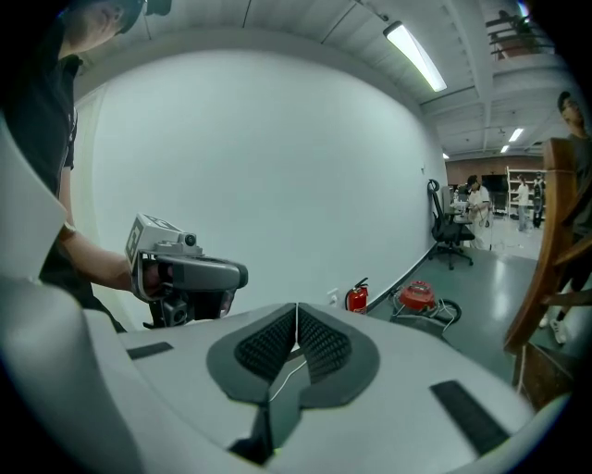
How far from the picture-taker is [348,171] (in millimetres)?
872

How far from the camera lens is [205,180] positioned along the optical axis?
565 millimetres

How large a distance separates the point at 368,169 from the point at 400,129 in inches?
38.84

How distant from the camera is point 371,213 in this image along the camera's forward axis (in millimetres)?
995

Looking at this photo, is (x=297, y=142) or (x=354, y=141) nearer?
(x=297, y=142)

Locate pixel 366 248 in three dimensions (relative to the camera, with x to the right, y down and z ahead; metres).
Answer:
(0.550, 0.108, 1.009)

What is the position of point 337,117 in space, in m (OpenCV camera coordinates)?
(0.296, -0.845, 0.802)

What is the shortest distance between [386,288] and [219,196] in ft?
5.17

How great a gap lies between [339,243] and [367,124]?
3.432ft

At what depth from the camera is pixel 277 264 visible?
746mm

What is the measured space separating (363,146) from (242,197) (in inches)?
38.50

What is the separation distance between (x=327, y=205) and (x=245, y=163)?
0.53 m

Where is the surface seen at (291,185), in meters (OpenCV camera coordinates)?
(-0.022, -0.267, 0.732)

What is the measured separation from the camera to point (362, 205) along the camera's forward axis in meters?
0.95

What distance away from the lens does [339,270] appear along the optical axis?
92.2 centimetres

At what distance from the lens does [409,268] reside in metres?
1.38

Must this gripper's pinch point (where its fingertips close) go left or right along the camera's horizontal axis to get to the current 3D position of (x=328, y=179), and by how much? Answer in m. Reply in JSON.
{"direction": "right", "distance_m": 0.211}

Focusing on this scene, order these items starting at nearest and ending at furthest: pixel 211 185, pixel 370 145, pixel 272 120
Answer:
pixel 211 185 < pixel 272 120 < pixel 370 145

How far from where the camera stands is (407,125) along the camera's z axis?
3.981 ft

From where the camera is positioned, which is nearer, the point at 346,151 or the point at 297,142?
the point at 297,142

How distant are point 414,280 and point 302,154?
1827 mm

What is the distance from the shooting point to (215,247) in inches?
24.20

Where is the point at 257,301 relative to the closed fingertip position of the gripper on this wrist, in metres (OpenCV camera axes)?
(-0.208, 0.321, 0.613)

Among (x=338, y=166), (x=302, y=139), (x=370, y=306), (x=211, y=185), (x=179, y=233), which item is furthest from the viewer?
(x=370, y=306)

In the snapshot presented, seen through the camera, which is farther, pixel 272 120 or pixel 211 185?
pixel 272 120

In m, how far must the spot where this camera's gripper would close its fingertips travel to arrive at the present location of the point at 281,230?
0.64

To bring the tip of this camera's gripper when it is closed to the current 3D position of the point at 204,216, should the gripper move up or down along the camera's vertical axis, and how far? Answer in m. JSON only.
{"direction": "up", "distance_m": 0.140}
